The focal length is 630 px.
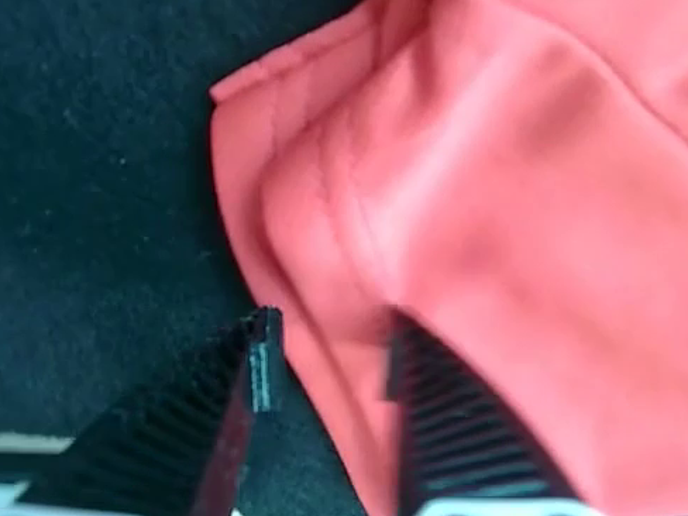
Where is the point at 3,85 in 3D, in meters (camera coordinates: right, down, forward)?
(-0.060, -0.031, 0.110)

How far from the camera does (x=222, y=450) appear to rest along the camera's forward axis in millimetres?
97

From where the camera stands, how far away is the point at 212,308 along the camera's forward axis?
0.437ft

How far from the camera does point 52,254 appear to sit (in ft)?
0.418

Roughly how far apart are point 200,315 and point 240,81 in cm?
5.1

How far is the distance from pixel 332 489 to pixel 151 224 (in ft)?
0.269

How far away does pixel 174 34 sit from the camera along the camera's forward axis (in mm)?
105

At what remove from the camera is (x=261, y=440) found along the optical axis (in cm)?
15.3

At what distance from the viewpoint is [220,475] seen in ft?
0.317

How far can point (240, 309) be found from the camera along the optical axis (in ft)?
0.437

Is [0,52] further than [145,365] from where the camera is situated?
No

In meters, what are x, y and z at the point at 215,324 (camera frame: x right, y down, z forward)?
(-0.028, 0.014, 0.135)

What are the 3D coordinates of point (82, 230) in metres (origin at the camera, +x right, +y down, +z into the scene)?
(-0.052, -0.005, 0.125)

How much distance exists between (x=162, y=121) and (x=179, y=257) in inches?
1.11

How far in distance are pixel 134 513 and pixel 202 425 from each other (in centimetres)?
1.8

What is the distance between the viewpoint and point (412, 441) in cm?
9.3

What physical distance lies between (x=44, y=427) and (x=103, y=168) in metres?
0.073

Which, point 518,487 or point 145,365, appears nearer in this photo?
point 518,487

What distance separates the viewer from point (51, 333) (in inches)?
5.39

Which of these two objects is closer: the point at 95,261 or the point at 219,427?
the point at 219,427

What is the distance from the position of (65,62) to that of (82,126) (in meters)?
0.011
